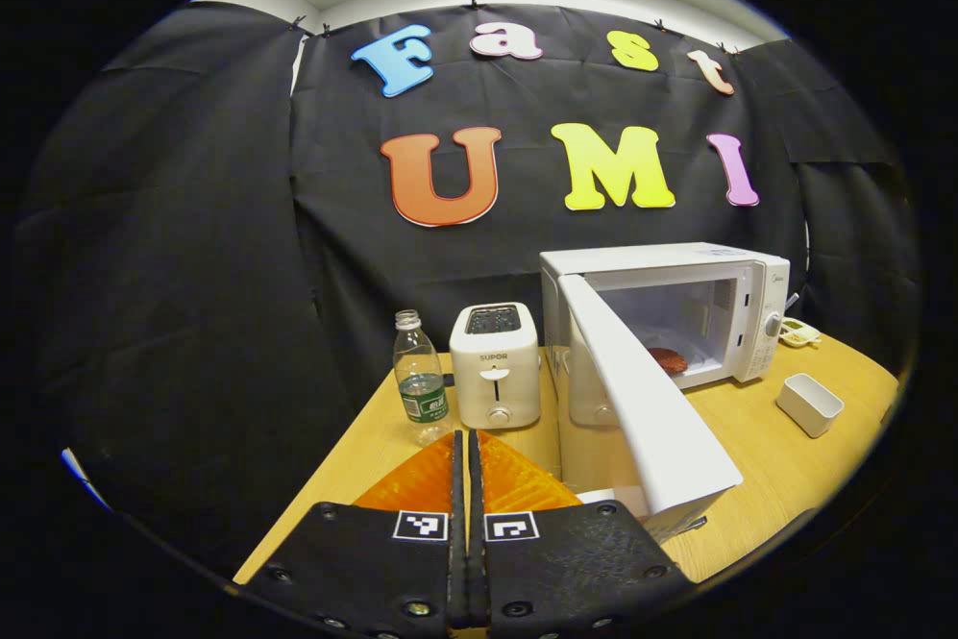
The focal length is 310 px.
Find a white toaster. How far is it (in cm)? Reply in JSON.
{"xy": [494, 365], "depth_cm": 40.1}
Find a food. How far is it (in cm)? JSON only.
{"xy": [668, 359], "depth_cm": 43.0}
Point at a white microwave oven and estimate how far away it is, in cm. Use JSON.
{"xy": [664, 316], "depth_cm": 59.0}
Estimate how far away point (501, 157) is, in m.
0.76
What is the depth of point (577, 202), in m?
0.78
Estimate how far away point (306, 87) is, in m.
0.65
